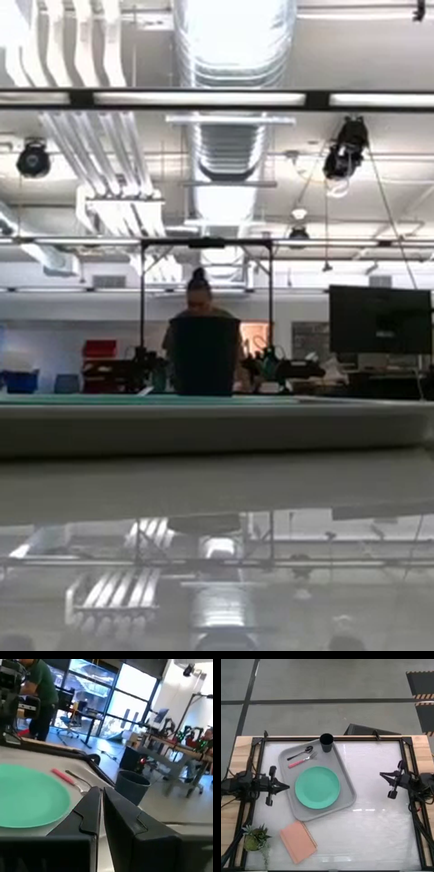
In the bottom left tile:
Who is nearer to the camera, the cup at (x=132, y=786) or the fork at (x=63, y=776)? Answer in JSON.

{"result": "cup"}

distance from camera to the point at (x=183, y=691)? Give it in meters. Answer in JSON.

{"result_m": 4.868}

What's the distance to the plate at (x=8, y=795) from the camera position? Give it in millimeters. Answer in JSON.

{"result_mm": 390}

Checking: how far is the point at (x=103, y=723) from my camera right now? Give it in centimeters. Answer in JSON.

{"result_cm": 529.2}

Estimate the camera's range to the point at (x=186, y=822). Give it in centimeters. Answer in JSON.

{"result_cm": 261.6}

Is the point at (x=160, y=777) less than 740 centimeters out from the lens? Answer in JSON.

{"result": true}

